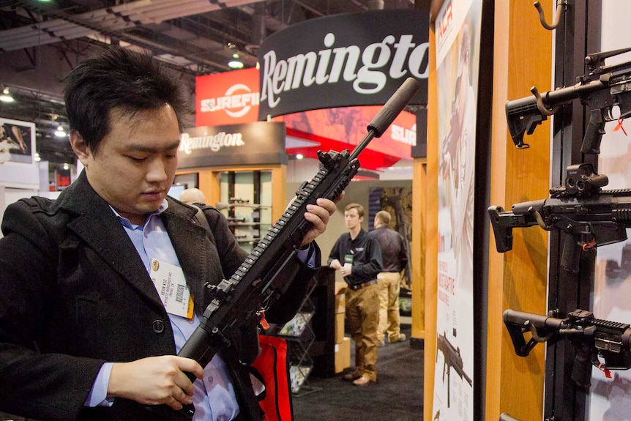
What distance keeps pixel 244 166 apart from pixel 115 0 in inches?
144

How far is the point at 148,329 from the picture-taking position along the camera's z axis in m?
1.13

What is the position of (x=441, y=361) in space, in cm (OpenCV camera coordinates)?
(43, 51, 165)

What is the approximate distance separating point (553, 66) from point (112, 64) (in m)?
0.98

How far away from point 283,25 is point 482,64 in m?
8.54

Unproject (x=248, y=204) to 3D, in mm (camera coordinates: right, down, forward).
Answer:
(-946, -83, 6934)

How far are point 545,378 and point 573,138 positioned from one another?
482 mm

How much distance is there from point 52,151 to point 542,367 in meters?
20.3

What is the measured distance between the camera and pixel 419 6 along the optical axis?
7.55 feet

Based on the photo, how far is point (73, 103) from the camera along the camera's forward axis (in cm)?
114

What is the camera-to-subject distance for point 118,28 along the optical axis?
25.4 feet

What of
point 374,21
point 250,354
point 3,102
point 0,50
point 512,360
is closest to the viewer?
point 512,360

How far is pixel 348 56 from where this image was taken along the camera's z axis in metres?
3.58

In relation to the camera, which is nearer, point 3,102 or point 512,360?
point 512,360

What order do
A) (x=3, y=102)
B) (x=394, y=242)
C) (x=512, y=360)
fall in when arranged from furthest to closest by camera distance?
(x=3, y=102) > (x=394, y=242) > (x=512, y=360)

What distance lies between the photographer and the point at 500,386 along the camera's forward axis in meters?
1.04

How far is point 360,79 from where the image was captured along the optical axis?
3564mm

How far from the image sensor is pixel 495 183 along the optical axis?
3.59 feet

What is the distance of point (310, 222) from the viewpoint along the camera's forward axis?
4.23ft

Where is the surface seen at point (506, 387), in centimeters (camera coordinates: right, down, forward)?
(40, 37, 104)

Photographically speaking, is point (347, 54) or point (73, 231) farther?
point (347, 54)

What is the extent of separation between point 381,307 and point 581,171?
564 centimetres

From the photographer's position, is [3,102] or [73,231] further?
[3,102]
